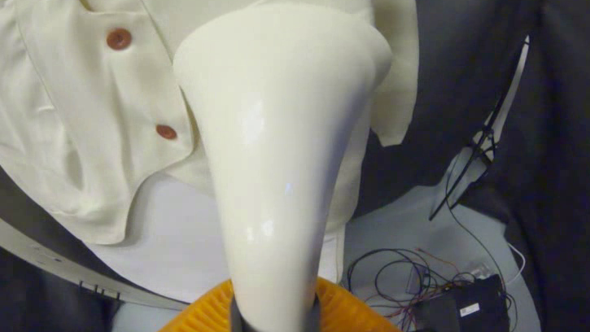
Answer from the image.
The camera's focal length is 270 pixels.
the depth at point x=146, y=57 (millimeters)? -> 126
Point x=163, y=267: less than 180 mm from camera? (Y/N) -> N
Taking point x=198, y=325 as the reference, how far behind it is point x=497, y=138 in depth (millimeters)? -> 729
Is point x=155, y=81 more in the foreground than point x=379, y=220? (Y/N) -> Y
